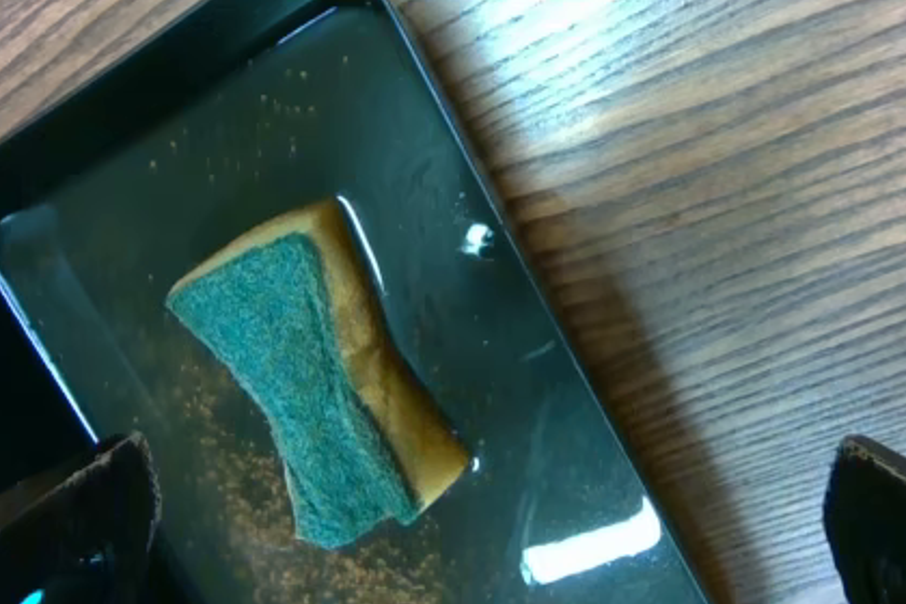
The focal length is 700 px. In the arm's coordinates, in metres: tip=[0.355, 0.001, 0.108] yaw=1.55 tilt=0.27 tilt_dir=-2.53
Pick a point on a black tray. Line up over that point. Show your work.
Black tray: at (270, 111)
Going straight down, the gripper lands at: (553, 252)
Offset right in the image ≈ -0.087 m
Offset up in the image ≈ 0.040 m
Image right, in the arm's axes = (cos(yaw), sin(yaw)) = (cos(1.55), sin(1.55)) = (0.021, 1.000)
Image up, in the arm's axes = (-sin(yaw), cos(yaw)) = (-1.000, 0.021)
Move = offset right * image right + offset up * image up = -0.087 * (0.021, 1.000) + 0.040 * (-1.000, 0.021) = (-0.042, -0.086) m
Target = tip + move = (0.355, 0.001) + (-0.042, -0.086) = (0.313, -0.085) m
Length of the move = sqrt((-0.042)^2 + (-0.086)^2) = 0.096 m
Lined up to begin with (within 0.02 m)? 0.096 >= 0.02, so no
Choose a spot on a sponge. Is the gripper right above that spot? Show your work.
Sponge: at (270, 303)
Going straight down, the gripper lands at: (553, 252)
Offset right in the image ≈ -0.075 m
Offset up in the image ≈ -0.011 m
Image right, in the arm's axes = (cos(yaw), sin(yaw)) = (cos(1.55), sin(1.55)) = (0.021, 1.000)
Image up, in the arm's axes = (-sin(yaw), cos(yaw)) = (-1.000, 0.021)
Move = offset right * image right + offset up * image up = -0.075 * (0.021, 1.000) + (-0.011) * (-1.000, 0.021) = (0.009, -0.075) m
Target = tip + move = (0.355, 0.001) + (0.009, -0.075) = (0.364, -0.074) m
Length of the move = sqrt(0.009^2 + (-0.075)^2) = 0.076 m
Lined up (within 0.02 m)? 0.076 >= 0.02, so no
